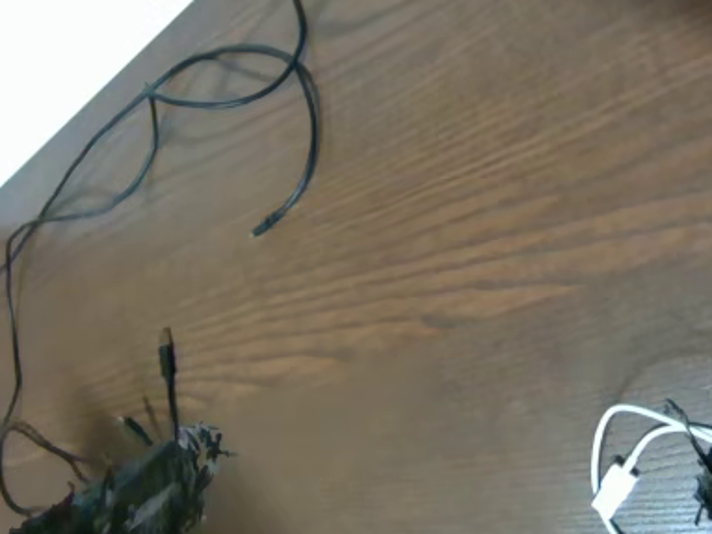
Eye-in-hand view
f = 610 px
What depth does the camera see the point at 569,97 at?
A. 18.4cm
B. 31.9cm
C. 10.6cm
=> B.
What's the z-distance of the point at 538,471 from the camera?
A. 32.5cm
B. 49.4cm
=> A.
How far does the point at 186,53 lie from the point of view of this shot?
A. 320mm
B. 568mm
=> B.
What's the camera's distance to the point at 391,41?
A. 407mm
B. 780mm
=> A.
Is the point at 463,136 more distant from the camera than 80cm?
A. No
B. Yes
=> A.
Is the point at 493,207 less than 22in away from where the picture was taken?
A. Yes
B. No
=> A.
